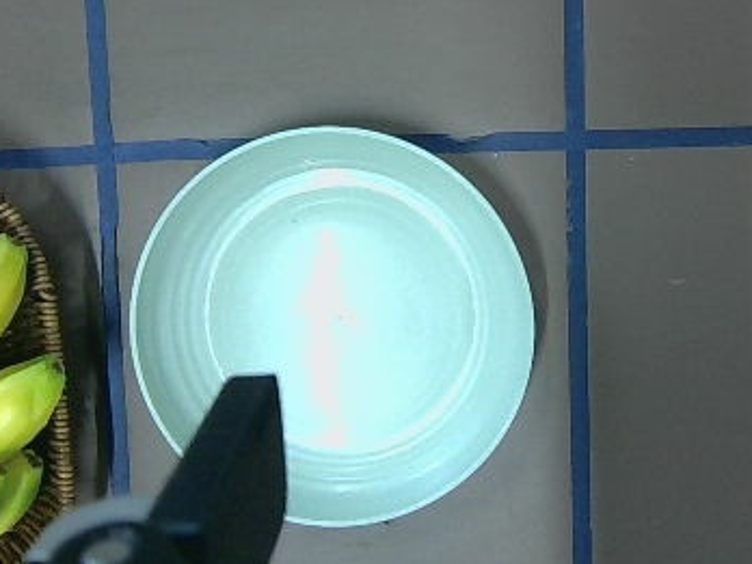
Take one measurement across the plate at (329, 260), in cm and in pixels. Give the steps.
Actual span ≈ 19.8 cm
Opposite edges: (161, 218), (508, 425)
Apparent span = √((508 − 161)² + (425 − 218)²) = 404 px
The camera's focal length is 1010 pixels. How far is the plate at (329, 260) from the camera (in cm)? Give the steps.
Depth = focal length × actual span ÷ apparent span = 1010 × 19.8 ÷ 404 = 49.5 cm
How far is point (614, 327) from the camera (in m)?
0.517
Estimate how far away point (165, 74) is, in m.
0.511
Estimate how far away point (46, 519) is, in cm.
49.3
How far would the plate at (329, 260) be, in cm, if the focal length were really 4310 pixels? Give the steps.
Depth = focal length × actual span ÷ apparent span = 4310 × 19.8 ÷ 404 = 211.2 cm
